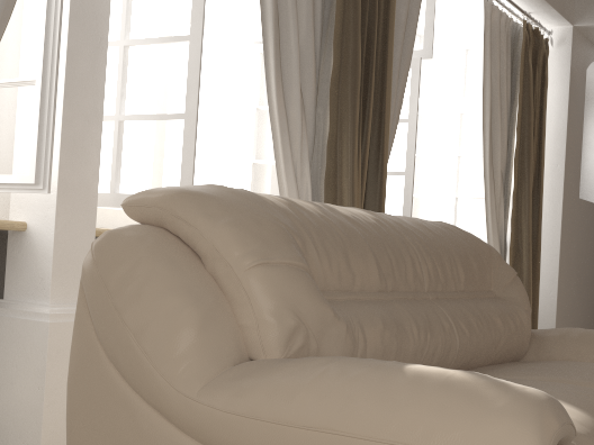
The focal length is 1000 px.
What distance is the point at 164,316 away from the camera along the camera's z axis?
1.95 m

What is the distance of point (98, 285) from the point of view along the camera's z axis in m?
2.05

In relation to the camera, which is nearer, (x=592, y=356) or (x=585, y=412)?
(x=585, y=412)

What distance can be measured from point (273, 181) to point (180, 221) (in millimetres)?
2939

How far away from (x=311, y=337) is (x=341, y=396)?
1.01ft

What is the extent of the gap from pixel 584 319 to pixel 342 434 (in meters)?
5.68

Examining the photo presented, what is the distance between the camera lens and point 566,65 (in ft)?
21.2

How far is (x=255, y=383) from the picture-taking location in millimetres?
1837

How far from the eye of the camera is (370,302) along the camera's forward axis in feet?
7.89

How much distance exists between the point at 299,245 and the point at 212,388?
1.49 ft

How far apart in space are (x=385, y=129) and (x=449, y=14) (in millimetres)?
2401

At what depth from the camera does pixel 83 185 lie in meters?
3.20

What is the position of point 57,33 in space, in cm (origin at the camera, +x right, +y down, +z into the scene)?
(-67, -53, 276)

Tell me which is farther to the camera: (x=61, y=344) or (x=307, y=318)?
(x=61, y=344)

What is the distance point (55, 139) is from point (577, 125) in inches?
173

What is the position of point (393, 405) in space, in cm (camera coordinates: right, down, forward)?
(16, 31, 170)

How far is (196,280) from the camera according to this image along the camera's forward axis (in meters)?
2.02

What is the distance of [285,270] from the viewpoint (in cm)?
204

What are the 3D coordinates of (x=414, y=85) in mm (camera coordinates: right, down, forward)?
(593, -695, 5150)

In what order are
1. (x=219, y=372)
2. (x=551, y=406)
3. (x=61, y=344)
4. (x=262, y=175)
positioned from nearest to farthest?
1. (x=551, y=406)
2. (x=219, y=372)
3. (x=61, y=344)
4. (x=262, y=175)

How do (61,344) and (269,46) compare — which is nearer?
(61,344)

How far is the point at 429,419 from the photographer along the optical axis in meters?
1.66

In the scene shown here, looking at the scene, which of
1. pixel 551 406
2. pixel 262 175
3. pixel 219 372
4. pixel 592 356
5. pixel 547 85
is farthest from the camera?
pixel 547 85
